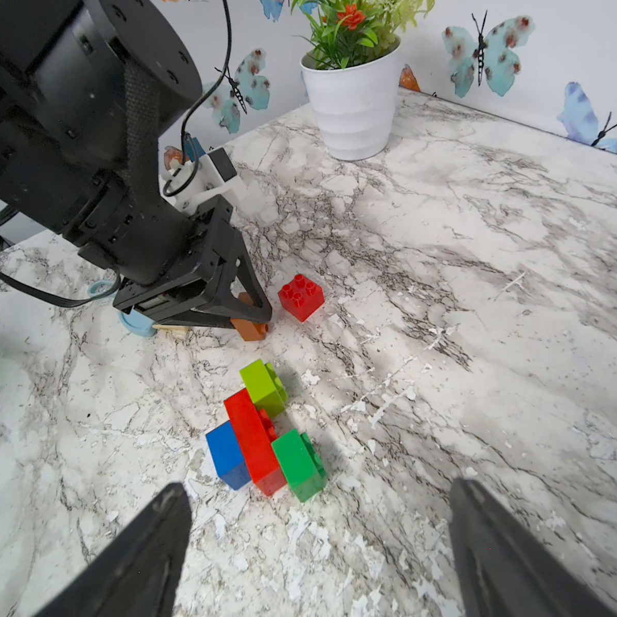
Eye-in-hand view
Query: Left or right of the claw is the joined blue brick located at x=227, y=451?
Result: Easy: left.
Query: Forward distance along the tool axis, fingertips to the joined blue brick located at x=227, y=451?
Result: About 105 mm along the axis.
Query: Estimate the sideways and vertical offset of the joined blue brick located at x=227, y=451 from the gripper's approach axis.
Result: Move 59 mm left and 98 mm down.
